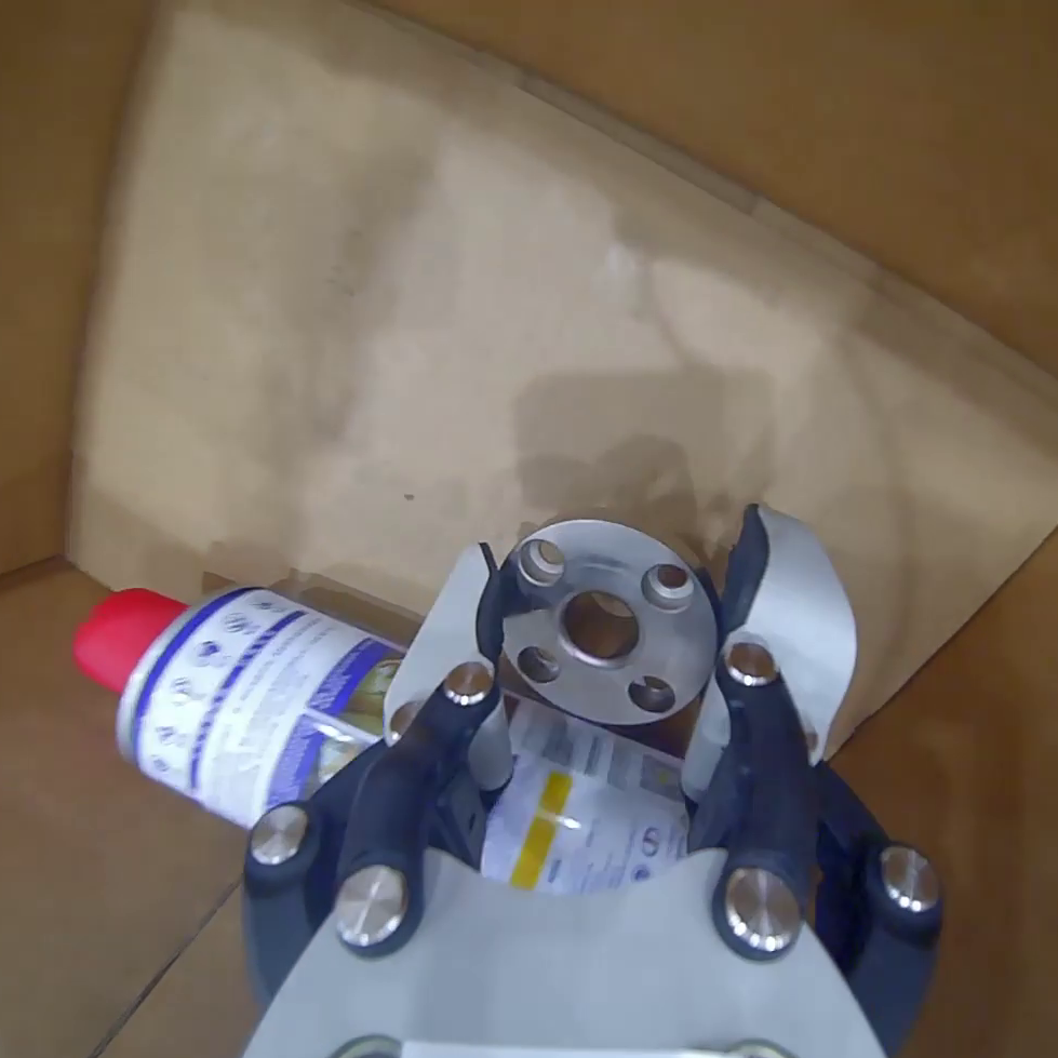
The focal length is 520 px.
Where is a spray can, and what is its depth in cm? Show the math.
Pixel: (249, 695)
Opposite edges: (181, 793), (269, 590)
Size in pixels = √((269 - 181)² + (793 - 590)²) = 221 px
True size ≈ 5.8 cm
Distance from the camera = focal length · true size / size in pixels = 520 · 5.8 / 221 = 13.6 cm
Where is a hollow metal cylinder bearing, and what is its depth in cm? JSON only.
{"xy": [614, 640], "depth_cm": 13.0}
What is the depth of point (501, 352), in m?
0.144
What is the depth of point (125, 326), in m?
0.160
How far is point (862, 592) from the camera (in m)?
0.146
